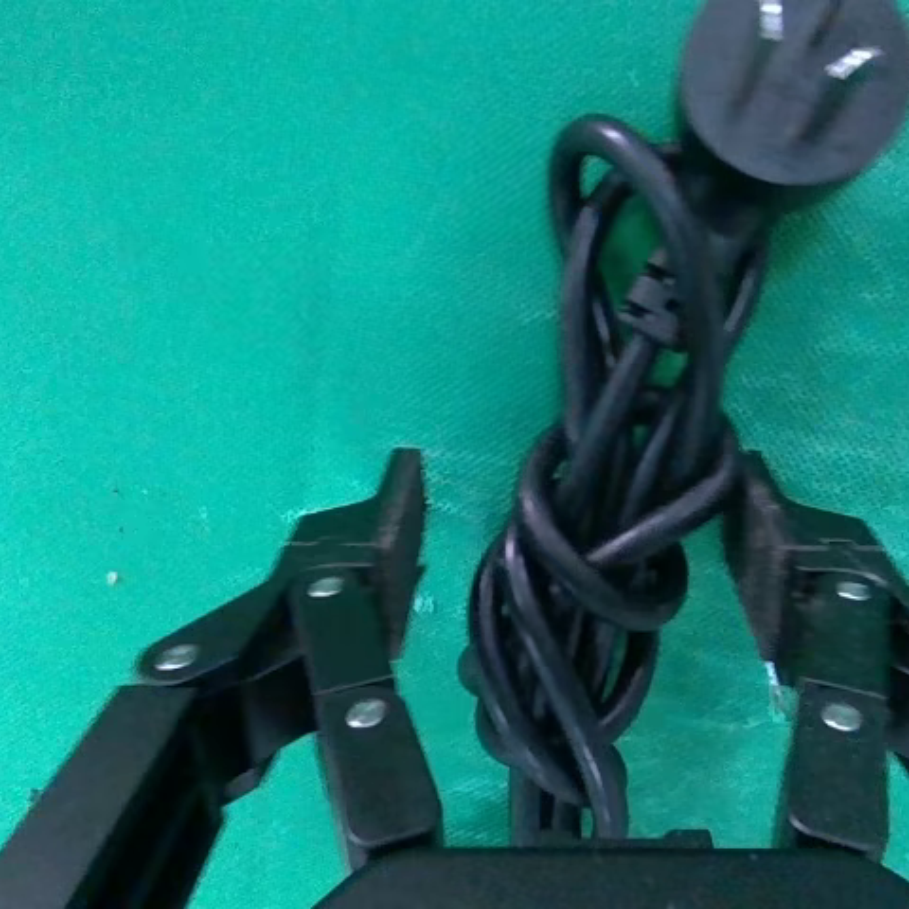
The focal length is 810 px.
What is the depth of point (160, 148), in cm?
16.4
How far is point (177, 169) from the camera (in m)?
0.164
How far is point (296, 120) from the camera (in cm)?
16.0
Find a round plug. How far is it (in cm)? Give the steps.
Position in the image: (798, 86)
Endpoints: (678, 119), (904, 119)
Span in the image = 904 - 678 = 226 px
True span ≈ 3.2 cm
Distance = focal length · true span / span in the image = 810 · 3.2 / 226 = 11.5 cm
